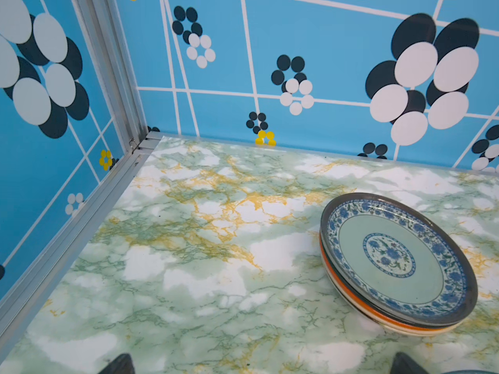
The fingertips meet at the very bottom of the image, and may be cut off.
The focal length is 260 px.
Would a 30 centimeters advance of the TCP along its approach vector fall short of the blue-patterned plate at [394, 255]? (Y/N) N
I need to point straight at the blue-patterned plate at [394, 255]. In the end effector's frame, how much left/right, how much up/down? Right 14.1 centimeters, then down 6.5 centimeters
